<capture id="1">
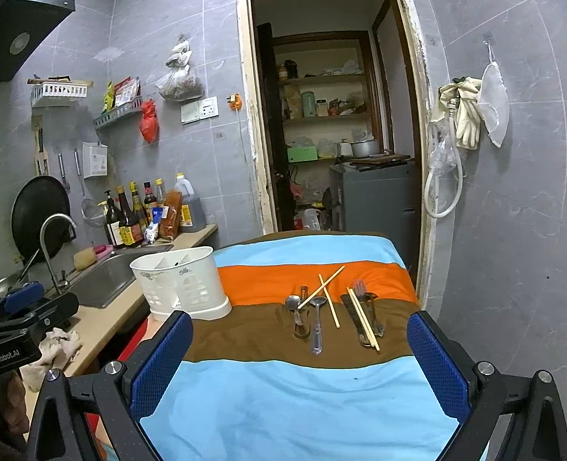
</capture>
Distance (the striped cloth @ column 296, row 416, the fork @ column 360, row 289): 0.300m
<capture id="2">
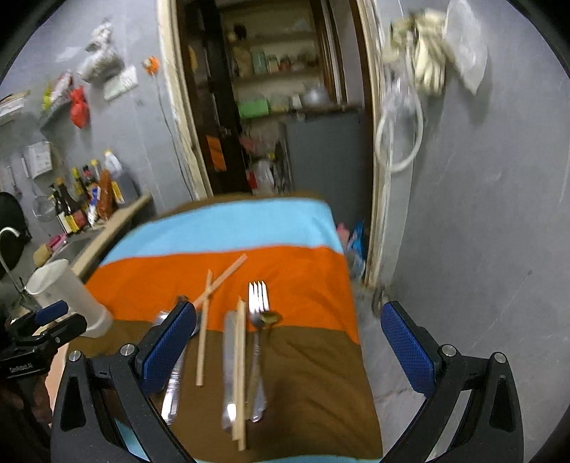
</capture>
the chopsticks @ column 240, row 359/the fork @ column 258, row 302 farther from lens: the fork
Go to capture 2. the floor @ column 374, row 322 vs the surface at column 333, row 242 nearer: the surface at column 333, row 242
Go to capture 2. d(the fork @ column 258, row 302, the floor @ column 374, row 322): 0.931m
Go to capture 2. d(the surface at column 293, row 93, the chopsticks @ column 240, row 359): 2.066m
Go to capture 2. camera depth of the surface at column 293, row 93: 1.665m
